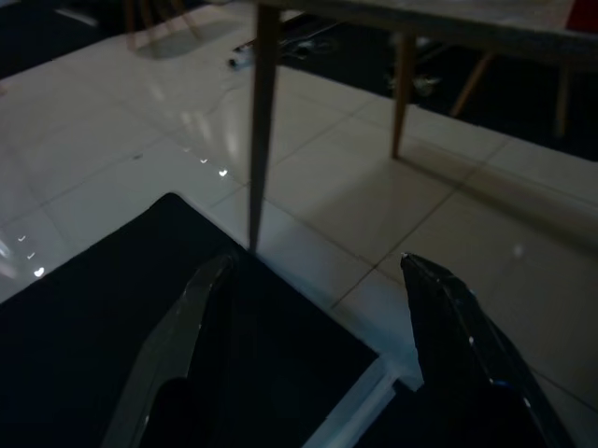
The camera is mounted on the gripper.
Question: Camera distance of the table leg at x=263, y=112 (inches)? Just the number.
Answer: 27.6

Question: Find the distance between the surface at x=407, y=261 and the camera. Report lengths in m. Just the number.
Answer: 0.110

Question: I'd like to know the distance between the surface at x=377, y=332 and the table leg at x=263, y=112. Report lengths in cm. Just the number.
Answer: 55.0

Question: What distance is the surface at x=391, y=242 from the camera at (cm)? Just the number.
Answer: 106.4

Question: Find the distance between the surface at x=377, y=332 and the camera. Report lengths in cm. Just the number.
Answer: 88.1

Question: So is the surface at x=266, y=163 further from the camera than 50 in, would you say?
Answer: No.

